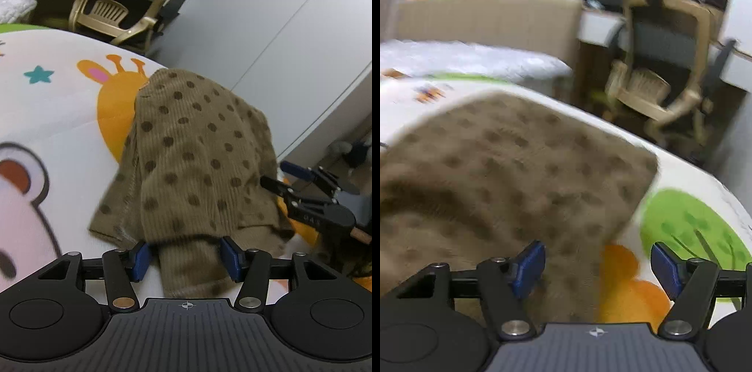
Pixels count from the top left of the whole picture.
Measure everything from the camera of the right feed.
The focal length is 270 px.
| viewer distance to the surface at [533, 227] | 0.150 m. |
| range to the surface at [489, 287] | 0.077 m. |
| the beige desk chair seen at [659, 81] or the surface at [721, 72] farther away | The beige desk chair seen at [659, 81]. |
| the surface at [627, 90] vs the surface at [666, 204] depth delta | 0.880 m. |
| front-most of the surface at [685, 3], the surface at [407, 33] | The surface at [685, 3]. |
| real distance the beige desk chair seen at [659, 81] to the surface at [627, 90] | 0.185 m. |
